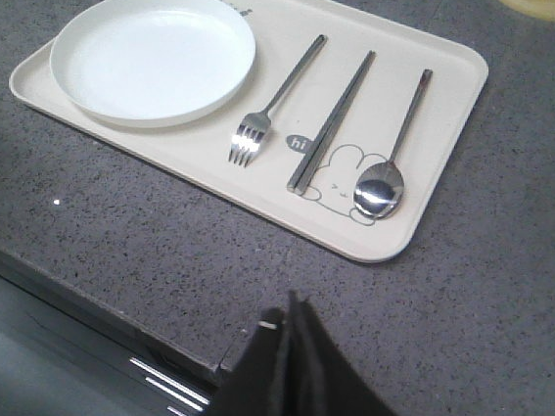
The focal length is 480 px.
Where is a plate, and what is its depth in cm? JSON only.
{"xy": [149, 58], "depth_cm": 46.1}
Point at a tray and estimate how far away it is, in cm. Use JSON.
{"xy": [286, 17], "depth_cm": 50.7}
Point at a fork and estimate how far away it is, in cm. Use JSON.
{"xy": [255, 124], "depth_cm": 40.1}
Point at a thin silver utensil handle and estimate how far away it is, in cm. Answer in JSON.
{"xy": [300, 178], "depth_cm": 38.5}
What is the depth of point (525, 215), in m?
0.375
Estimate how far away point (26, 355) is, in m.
1.149
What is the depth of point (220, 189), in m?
0.382
